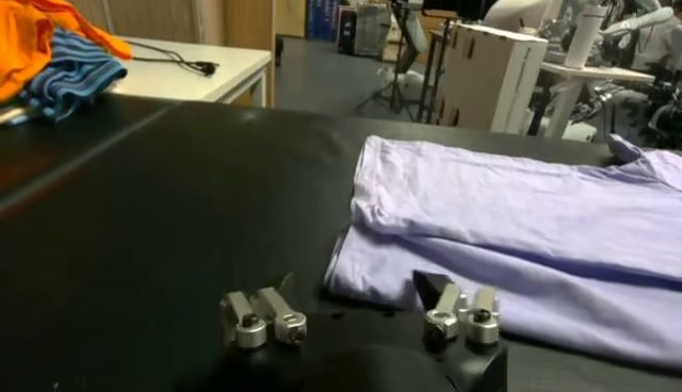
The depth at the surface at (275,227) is 29.2 centimetres.
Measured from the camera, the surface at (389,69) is 378.6 centimetres away.
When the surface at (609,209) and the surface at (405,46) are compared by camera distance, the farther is the surface at (405,46).
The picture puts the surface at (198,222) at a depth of 28.8 centimetres.
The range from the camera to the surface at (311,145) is 44.5 centimetres.
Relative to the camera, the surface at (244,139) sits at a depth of 44.4 centimetres.
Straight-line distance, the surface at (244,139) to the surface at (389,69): 364.7 centimetres.
